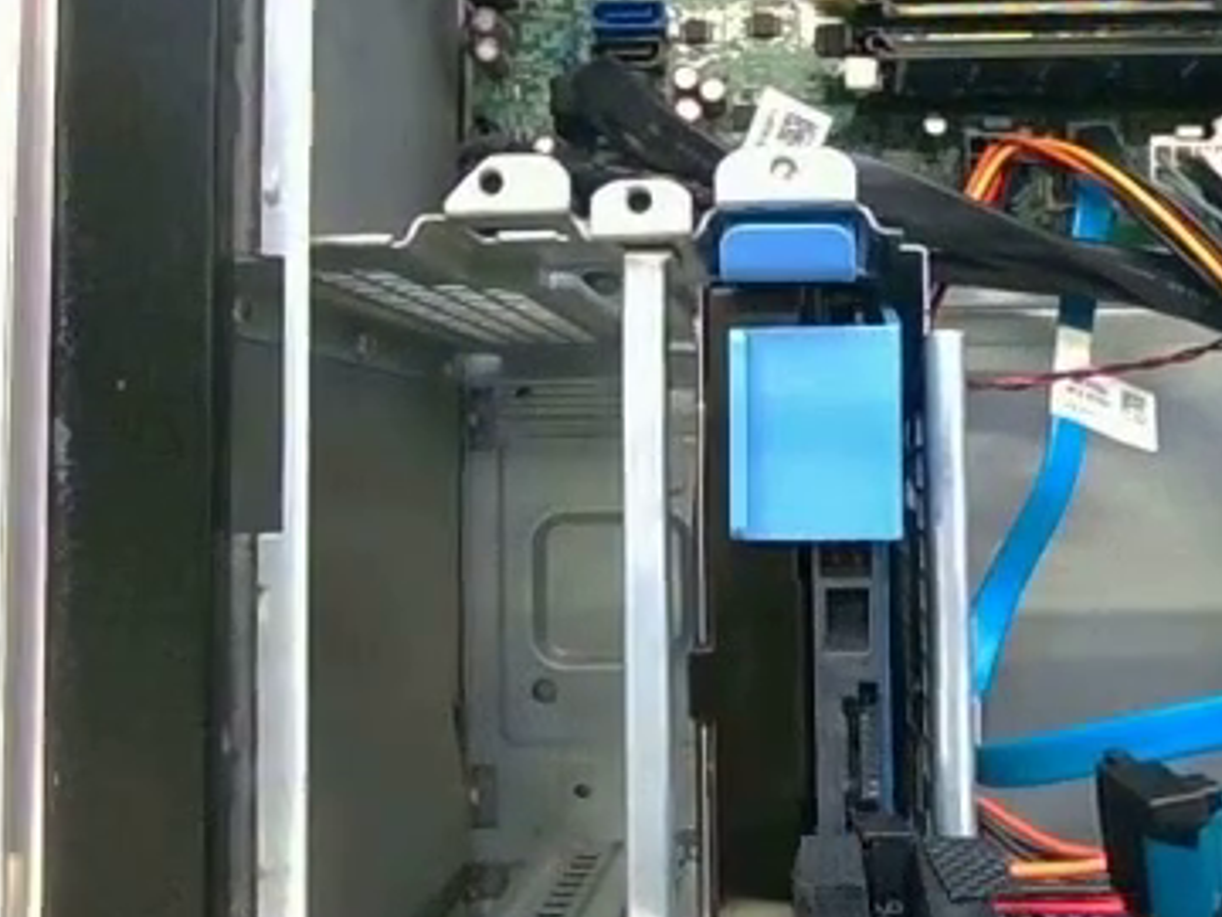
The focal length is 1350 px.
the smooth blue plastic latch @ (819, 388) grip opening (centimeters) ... 2.1
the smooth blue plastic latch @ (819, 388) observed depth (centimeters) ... 16.3
